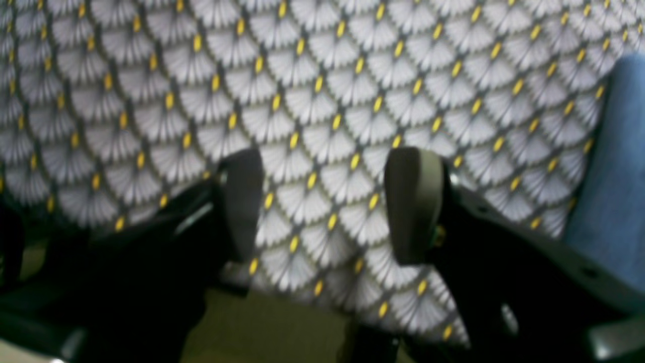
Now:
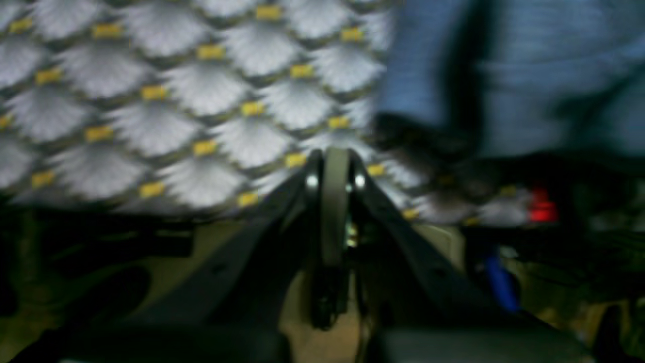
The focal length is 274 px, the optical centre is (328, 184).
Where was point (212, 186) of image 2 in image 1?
[423, 318]
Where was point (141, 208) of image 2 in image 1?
[372, 323]
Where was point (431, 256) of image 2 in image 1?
on the gripper
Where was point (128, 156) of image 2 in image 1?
[373, 284]
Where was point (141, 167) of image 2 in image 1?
[379, 294]
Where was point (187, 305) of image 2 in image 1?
on the gripper
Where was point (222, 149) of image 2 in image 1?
[435, 292]
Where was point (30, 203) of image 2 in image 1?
[303, 303]
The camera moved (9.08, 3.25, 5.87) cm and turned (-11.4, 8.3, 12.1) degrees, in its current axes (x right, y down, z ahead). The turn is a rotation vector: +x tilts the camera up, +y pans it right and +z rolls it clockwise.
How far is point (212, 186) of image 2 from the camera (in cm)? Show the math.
Same point in image 1: (423, 318)
Lens distortion: small
With the camera's turn undone = (423, 318) rotated by (11.4, -8.3, -12.1) degrees = (394, 236)
Shift in x = 394 - 212 = 182 px
Pixels from centre = 394 - 328 = 66 px
Depth = (focal length · move right - pixels from centre · move ahead) / shift = (274 · 9.08 - 66 · 5.87) / 182 = (2487.92 - 387.42) / 182 = 2100.5 / 182 = 11.5 cm
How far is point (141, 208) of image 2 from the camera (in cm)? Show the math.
Same point in image 1: (372, 323)
Lens distortion: small
With the camera's turn undone = (372, 323) rotated by (11.4, -8.3, -12.1) degrees = (351, 252)
Shift in x = 351 - 141 = 210 px
Pixels from centre = 351 - 328 = 23 px
Depth = (focal length · move right - pixels from centre · move ahead) / shift = (274 · 9.08 - 23 · 5.87) / 210 = (2487.92 - 135.01) / 210 = 2352.91 / 210 = 11.2 cm
